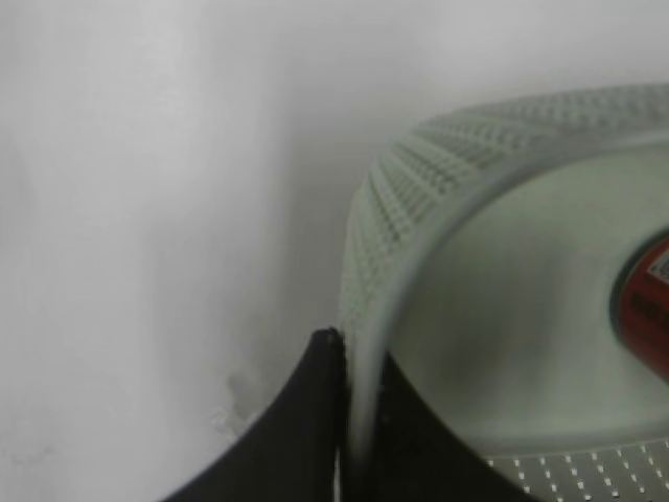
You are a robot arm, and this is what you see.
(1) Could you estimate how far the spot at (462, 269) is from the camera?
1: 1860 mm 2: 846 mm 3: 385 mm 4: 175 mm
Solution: 4
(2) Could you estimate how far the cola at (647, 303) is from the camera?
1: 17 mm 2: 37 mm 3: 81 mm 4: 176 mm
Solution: 4
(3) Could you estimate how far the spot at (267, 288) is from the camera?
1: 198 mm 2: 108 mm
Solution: 1
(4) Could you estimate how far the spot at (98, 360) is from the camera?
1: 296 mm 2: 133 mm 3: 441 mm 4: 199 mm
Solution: 4
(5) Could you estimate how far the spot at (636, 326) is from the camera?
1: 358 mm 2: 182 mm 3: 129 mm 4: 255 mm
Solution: 2
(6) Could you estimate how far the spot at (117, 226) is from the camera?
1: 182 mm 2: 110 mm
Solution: 1
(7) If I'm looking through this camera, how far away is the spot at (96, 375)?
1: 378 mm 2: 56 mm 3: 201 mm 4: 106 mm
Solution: 3
